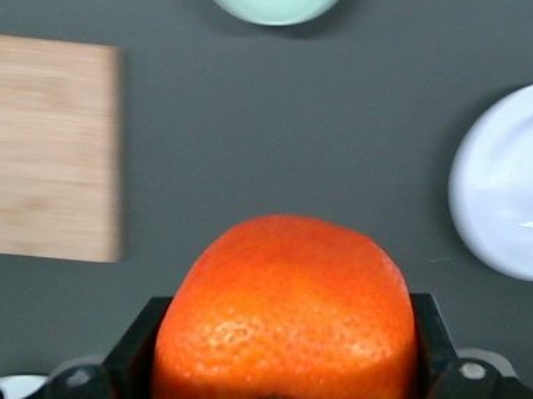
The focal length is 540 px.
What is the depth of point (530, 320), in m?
0.62
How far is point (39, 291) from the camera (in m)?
0.62
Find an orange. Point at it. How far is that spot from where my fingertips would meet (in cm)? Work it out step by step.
Where the fingertips would meet: at (293, 341), depth ≈ 16.4 cm
Orange: at (284, 364), depth ≈ 11.1 cm
Forward = object depth - fingertip depth = 11.1 - 16.4 = -5.3 cm
Right of the fingertips ≈ 0.2 cm
Down from the fingertips ≈ -1.5 cm
Distance = sqrt(forward^2 + right^2 + down^2) = sqrt((-5.3)^2 + 0.2^2 + (-1.5)^2) = 5.5 cm
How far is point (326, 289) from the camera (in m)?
0.12
